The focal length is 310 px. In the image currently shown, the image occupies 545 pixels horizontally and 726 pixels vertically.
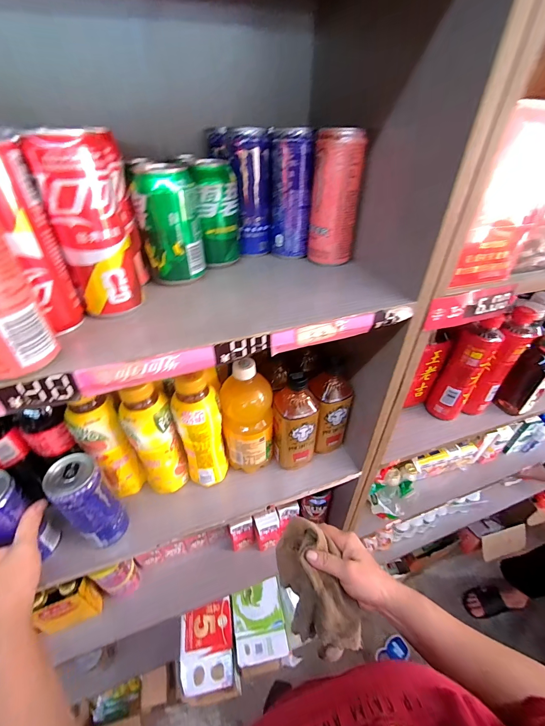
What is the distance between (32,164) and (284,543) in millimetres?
488

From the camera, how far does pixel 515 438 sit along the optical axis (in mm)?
872

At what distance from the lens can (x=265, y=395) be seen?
448 mm

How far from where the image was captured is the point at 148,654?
0.824 m

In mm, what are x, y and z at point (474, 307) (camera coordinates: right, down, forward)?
(237, -65, 363)

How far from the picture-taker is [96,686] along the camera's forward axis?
741 mm

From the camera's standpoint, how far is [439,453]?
0.811 meters

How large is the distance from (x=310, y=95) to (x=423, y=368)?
0.471 meters

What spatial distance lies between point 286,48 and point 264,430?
52.2 centimetres

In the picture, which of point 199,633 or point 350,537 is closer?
point 350,537

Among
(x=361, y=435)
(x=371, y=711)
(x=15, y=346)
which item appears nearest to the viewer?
(x=15, y=346)

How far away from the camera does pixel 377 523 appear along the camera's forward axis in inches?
28.84

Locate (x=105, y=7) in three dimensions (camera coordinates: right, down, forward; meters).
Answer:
(-0.187, -0.399, 0.348)

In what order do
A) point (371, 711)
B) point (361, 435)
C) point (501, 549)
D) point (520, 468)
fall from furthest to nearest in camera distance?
1. point (501, 549)
2. point (520, 468)
3. point (361, 435)
4. point (371, 711)

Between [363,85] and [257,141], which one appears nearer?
[257,141]

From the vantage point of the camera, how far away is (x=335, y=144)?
32.9 centimetres

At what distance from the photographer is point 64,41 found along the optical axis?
0.352m

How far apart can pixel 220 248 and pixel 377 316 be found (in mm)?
213

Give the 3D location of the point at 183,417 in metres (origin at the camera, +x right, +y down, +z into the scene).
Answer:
(-0.114, 0.071, 0.398)

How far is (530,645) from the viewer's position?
43.12 inches

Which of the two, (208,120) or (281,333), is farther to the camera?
(208,120)

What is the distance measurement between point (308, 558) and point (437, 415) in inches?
15.48

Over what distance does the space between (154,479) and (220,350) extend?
0.299m
